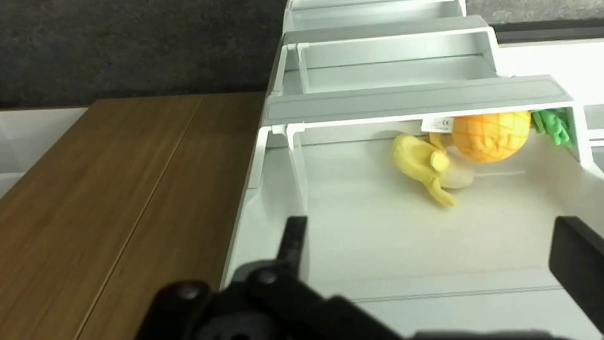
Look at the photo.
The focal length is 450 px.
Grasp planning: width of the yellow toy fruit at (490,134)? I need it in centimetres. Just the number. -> 9.1
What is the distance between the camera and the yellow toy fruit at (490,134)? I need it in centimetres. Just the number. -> 56.7
